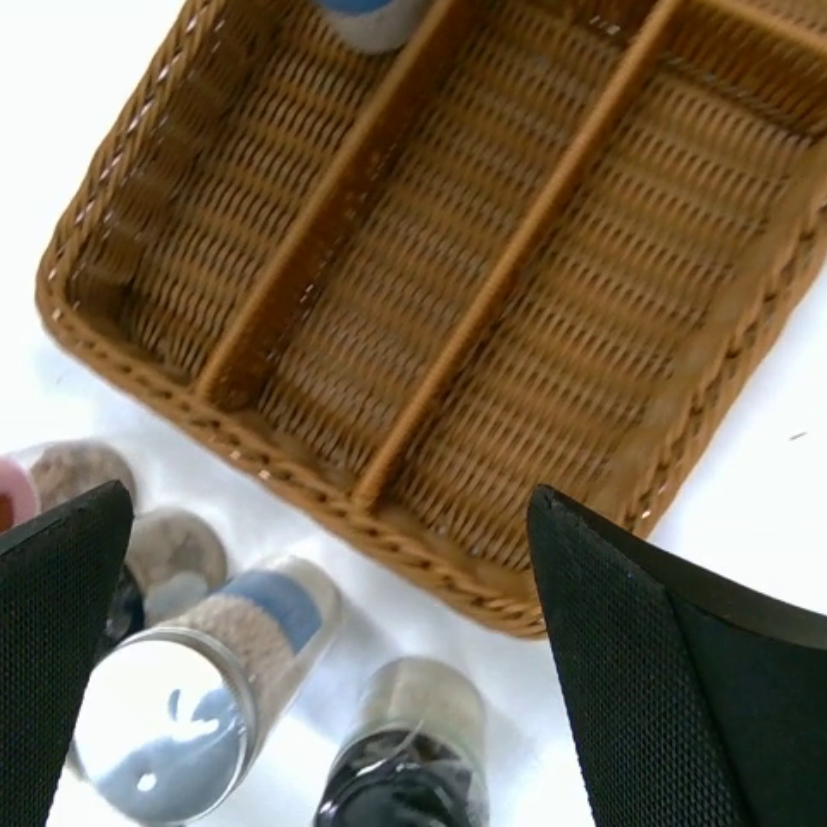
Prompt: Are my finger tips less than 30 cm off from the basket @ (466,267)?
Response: yep

